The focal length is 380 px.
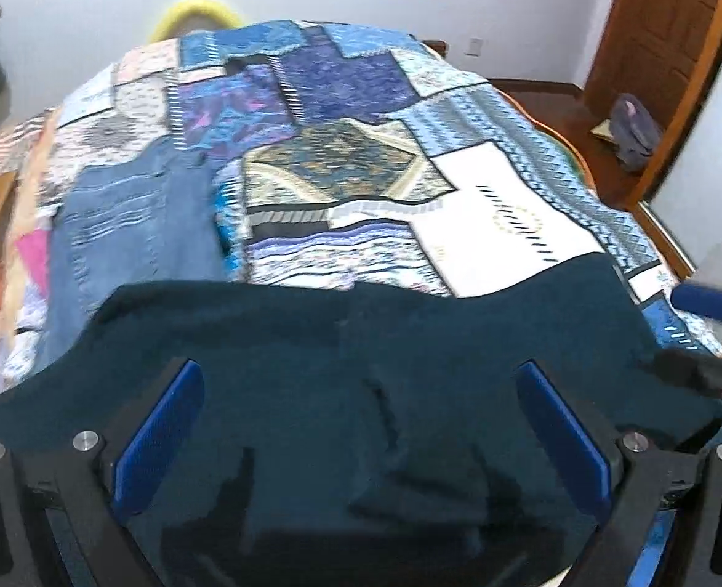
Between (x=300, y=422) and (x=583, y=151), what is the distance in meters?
1.867

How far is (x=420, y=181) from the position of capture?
0.437 m

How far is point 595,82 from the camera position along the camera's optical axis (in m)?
1.687

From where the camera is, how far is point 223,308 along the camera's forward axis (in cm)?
23.1

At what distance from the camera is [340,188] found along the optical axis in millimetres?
387

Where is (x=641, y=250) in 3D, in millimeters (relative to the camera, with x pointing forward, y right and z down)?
(325, 302, -38)

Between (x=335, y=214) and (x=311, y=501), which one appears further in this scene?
(x=335, y=214)

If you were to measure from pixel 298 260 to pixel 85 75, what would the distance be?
4.804 feet

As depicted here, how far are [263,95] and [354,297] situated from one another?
0.466 meters

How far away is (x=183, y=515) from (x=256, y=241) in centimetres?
24.7

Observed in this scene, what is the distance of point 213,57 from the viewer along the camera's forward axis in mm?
557

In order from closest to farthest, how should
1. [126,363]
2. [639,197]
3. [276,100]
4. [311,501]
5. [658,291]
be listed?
[311,501] < [126,363] < [658,291] < [276,100] < [639,197]

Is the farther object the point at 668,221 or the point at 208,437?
the point at 668,221

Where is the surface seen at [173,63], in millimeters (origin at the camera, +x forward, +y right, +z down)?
(534, -346, -411)

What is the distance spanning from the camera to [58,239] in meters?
0.314

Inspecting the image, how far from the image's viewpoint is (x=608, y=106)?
5.458 ft

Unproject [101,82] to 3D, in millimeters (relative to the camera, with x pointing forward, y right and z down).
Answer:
(502, -490, -378)

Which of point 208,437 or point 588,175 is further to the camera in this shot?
point 588,175

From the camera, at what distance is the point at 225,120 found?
0.525 meters

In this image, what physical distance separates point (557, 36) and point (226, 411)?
2.337m

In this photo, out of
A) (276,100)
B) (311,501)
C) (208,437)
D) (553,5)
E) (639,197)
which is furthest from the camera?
(553,5)

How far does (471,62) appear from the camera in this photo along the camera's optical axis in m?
1.594

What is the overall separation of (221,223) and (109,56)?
133.2 cm
